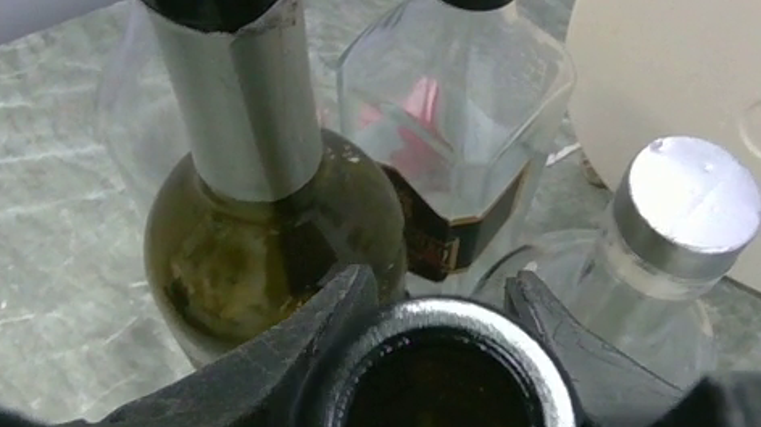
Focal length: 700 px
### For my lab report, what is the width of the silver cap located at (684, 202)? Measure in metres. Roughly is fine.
Roughly 0.03 metres.

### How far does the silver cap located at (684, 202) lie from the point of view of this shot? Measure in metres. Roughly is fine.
Looks like 0.16 metres.

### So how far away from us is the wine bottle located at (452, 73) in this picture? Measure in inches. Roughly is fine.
The depth is 8 inches.

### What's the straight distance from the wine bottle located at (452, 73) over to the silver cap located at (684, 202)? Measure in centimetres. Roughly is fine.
About 8 centimetres apart.

